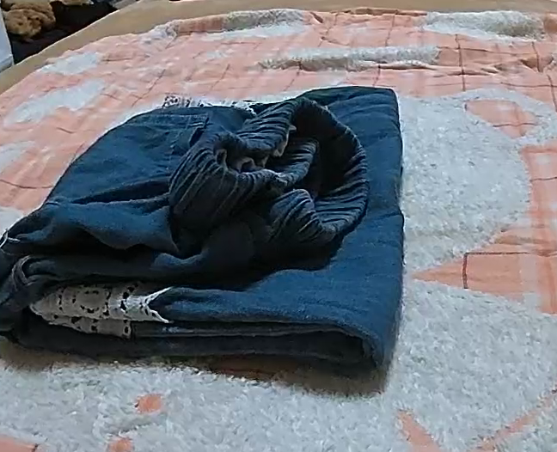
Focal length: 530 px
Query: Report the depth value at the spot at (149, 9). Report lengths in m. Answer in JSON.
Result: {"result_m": 1.10}
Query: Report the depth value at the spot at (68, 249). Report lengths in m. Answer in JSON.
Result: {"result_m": 0.21}
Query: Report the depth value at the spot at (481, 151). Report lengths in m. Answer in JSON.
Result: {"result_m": 0.32}
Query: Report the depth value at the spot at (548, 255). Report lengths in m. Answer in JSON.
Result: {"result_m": 0.22}
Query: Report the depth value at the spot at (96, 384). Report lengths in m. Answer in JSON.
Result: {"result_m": 0.20}
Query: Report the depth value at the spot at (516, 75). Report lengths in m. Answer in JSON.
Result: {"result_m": 0.43}
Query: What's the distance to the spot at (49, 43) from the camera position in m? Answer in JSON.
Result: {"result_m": 1.68}
